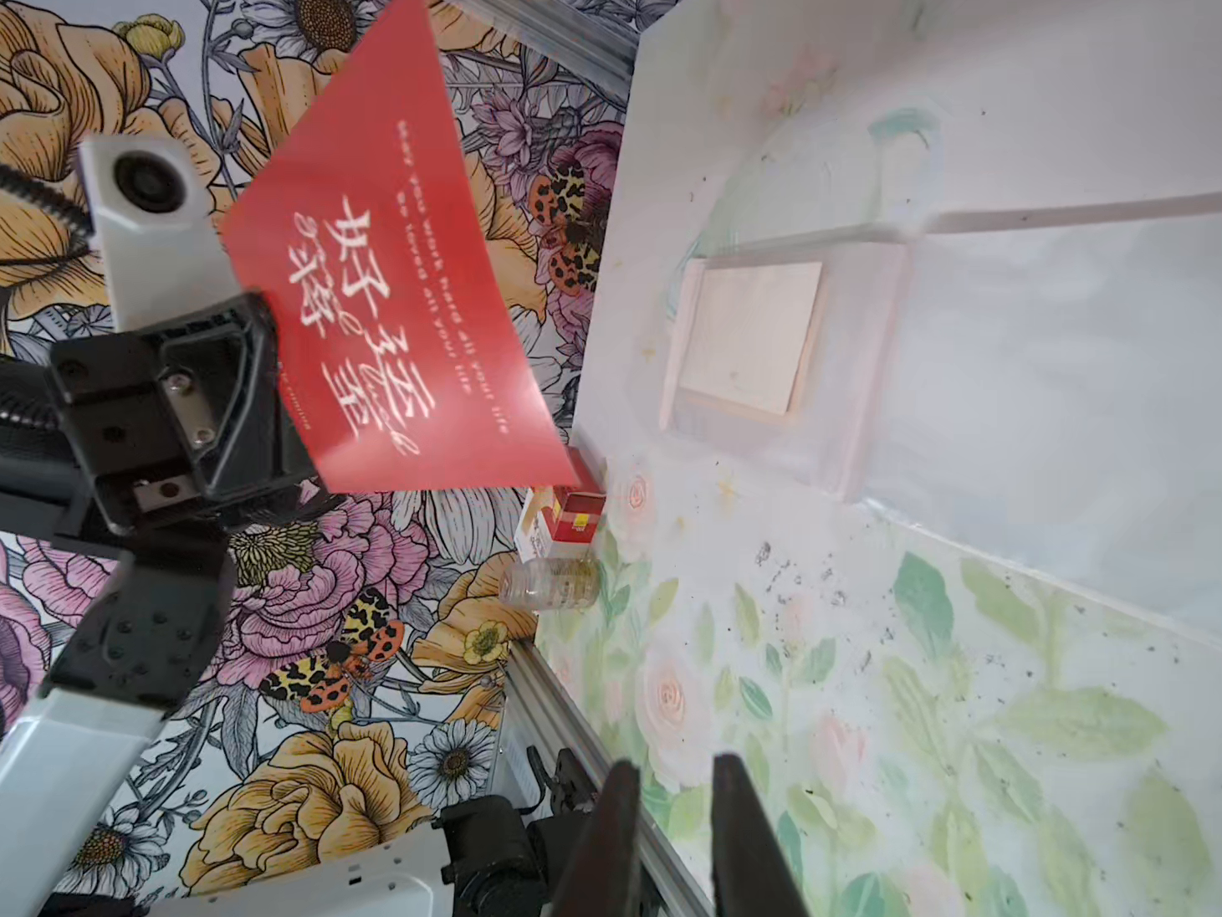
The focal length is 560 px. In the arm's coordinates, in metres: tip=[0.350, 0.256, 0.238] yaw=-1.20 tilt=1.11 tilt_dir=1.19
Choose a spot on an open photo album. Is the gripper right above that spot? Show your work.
Open photo album: pixel (1101, 371)
Where the gripper would land: (1156, 671)
Error right in the picture ≈ 0.000 m
Error up in the picture ≈ 0.113 m
Picture right, in the arm's axes = (cos(yaw), sin(yaw)) = (cos(-1.20), sin(-1.20)) = (0.362, -0.932)
Picture up, in the arm's axes = (-sin(yaw), cos(yaw)) = (0.932, 0.362)
Move = error right · picture right + error up · picture up = 0.000 · (0.362, -0.932) + 0.113 · (0.932, 0.362) = (0.105, 0.041) m
New position = tip + move = (0.350, 0.256) + (0.105, 0.041) = (0.455, 0.297) m
Distance to move = √(0.105² + 0.041²) = 0.113 m
Lined up (within 0.02 m)? 0.113 ≥ 0.02, so no
